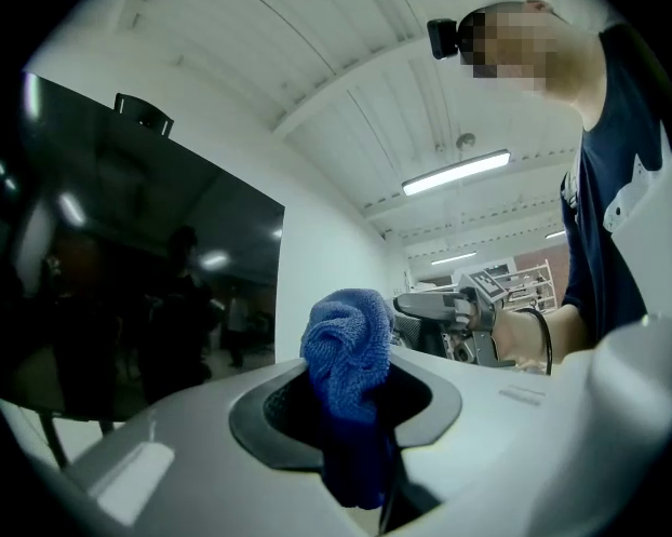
Depth estimate for the surface at (220, 272), please. (Unit: meters)
=> 0.39
Depth estimate for the surface at (267, 271), please. (Unit: meters)
=> 0.52
If I'm looking through this camera, how far away is the surface at (271, 245) (meters)?
=> 0.56
